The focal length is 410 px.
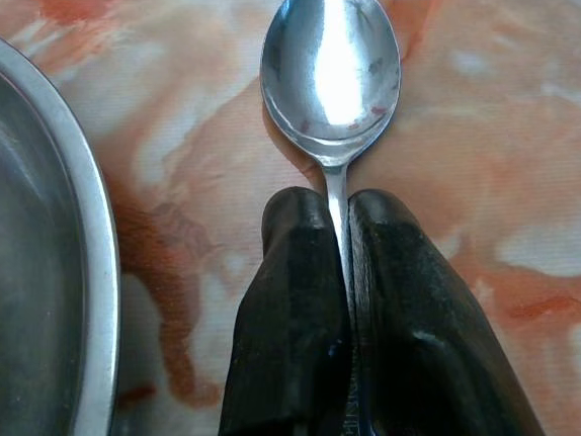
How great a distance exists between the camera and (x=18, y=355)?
8.7cm

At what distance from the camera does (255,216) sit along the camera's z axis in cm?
10.5

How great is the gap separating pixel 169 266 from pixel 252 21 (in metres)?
0.088

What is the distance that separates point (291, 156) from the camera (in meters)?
0.118

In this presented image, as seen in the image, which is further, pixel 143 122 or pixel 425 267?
pixel 143 122

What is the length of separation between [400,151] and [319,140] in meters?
0.023

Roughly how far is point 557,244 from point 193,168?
3.76 inches

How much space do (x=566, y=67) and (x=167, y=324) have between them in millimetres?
139

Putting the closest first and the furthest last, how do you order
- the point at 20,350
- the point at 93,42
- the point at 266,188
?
the point at 20,350
the point at 266,188
the point at 93,42

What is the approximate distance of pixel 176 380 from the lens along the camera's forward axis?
87 mm

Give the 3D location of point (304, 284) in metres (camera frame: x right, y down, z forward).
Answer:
(0.002, 0.010, 0.063)

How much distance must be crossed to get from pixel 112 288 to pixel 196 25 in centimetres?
10.5

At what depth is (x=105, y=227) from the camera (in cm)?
7.1

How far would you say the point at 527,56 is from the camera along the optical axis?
0.129 metres

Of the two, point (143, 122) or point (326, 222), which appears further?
point (143, 122)

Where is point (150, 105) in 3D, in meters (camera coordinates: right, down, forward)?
(-0.043, -0.034, 0.123)

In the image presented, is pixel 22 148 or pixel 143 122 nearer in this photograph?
pixel 22 148

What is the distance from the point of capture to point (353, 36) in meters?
0.124

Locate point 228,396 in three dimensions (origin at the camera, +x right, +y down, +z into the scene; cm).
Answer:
(-0.9, 2.6, 5.9)

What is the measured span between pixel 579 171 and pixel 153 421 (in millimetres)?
122

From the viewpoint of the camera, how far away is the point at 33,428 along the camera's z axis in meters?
0.081

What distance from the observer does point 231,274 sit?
0.322 feet

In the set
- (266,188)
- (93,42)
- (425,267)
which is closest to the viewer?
(425,267)
